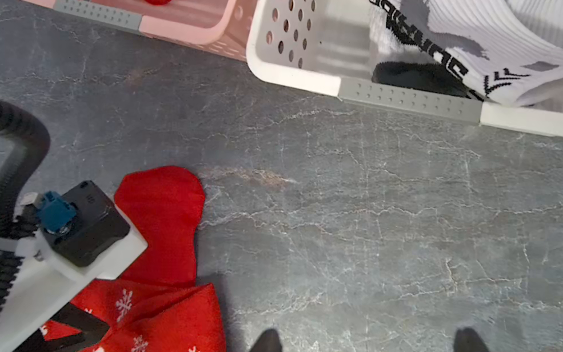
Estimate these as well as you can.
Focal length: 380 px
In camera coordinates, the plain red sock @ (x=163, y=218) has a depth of 0.354 metres.
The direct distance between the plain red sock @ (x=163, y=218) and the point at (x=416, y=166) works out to 0.214 metres.
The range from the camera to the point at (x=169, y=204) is 0.353 metres.
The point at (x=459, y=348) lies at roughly 0.087 metres from the camera.
